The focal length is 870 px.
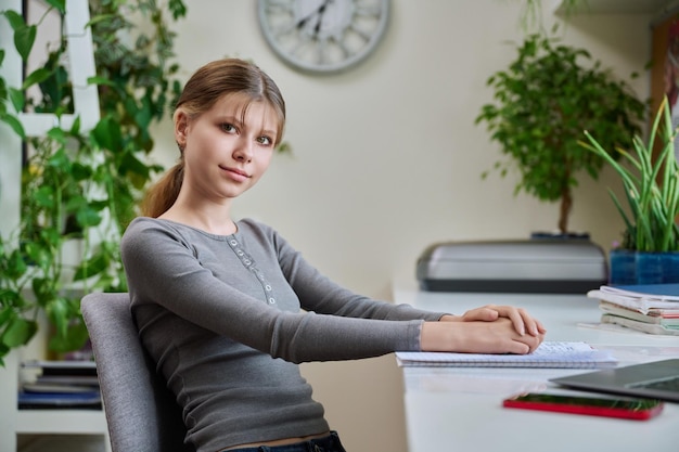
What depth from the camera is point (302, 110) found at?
2771 millimetres

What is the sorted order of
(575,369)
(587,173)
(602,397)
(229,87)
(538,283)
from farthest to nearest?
(587,173)
(538,283)
(229,87)
(575,369)
(602,397)

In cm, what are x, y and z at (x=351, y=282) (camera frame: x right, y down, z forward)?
(4, 18, 278)

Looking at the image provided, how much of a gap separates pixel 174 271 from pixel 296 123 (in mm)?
1664

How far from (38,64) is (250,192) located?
2.56 ft

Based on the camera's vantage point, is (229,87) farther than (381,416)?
No

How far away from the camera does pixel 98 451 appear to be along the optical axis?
260cm

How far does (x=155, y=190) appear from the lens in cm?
147

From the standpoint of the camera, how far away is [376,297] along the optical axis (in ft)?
9.10

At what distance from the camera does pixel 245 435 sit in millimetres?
1155

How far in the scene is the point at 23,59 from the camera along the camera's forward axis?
6.95 feet

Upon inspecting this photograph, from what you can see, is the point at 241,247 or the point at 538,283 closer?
the point at 241,247

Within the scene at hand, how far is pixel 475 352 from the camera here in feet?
3.52

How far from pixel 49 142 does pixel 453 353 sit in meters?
1.69

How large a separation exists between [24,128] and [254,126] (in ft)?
3.84

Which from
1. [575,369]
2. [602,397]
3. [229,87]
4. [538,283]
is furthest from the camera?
[538,283]

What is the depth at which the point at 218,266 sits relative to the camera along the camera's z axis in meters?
1.27

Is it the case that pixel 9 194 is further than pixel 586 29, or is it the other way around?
pixel 586 29

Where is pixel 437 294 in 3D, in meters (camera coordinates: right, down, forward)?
(0.24, 0.17, 2.12)

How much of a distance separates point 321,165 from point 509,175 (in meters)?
0.59

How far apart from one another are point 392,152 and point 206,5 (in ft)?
2.48

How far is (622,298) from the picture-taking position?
150 cm

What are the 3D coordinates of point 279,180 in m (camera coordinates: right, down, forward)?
(-0.19, -0.15, 2.79)
